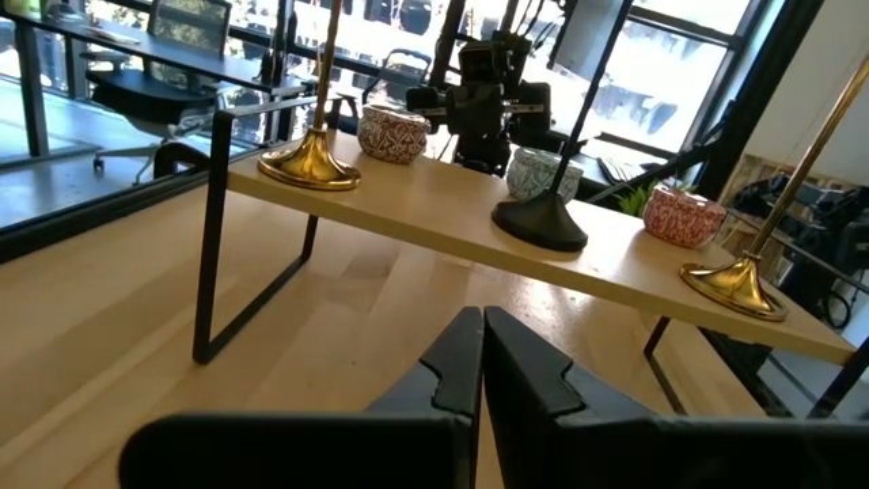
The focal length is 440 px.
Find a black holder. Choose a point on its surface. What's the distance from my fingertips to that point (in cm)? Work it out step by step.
Where the fingertips would meet: pixel (479, 325), depth ≈ 11.0 cm
Black holder: pixel (535, 219), depth ≈ 29.0 cm
Ahead = object depth - fingertip depth = 29.0 - 11.0 = 18.0 cm
Right of the fingertips ≈ 5.4 cm
Down from the fingertips ≈ -3.8 cm
Straight-line distance = √(ahead² + right² + down²) = √(18.0² + 5.4² + (-3.8)²) = 19.2 cm
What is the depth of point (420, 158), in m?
0.424
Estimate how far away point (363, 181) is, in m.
0.312
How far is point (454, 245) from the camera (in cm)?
26.2
